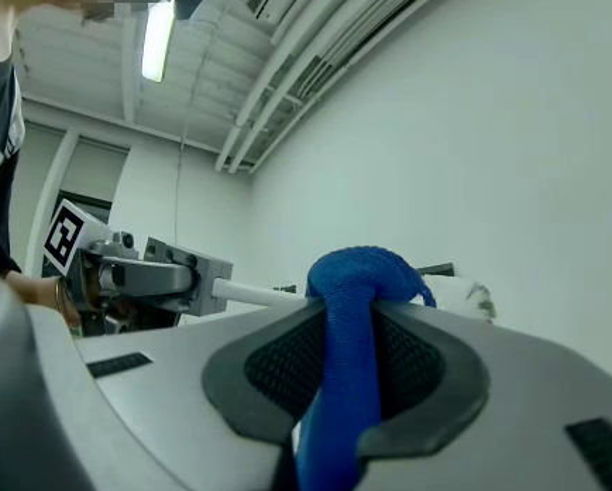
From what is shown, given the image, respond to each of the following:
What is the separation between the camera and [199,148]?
2530 millimetres

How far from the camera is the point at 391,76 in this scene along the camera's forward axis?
890 mm

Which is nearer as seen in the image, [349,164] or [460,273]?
[460,273]

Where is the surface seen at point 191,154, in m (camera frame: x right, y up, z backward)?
(-1.500, 1.063, -2.478)

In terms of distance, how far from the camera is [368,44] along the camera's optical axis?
91.9 centimetres

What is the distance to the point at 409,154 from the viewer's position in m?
0.818

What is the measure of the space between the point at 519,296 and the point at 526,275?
0.230 feet

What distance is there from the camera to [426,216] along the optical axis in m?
0.755

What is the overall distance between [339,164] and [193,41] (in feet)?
5.346

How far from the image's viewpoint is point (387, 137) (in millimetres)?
928

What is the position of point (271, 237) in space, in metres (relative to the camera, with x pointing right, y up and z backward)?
(-0.327, 0.069, -2.068)

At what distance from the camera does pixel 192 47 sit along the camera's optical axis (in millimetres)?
1268

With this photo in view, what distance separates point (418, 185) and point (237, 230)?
2.275m

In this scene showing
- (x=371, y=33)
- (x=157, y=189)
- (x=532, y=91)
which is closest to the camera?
(x=532, y=91)

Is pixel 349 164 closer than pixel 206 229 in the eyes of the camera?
Yes

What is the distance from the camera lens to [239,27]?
3.731ft

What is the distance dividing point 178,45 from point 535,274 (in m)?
2.628

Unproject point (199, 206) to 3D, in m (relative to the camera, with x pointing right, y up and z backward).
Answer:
(-1.276, 0.412, -2.485)

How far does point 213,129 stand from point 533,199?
292.2cm

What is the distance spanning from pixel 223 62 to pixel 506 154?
2.190 metres

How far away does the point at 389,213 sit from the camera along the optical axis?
91.6 cm

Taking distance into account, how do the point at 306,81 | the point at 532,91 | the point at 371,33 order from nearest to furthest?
the point at 532,91, the point at 371,33, the point at 306,81

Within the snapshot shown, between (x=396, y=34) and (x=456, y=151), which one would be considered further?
(x=396, y=34)
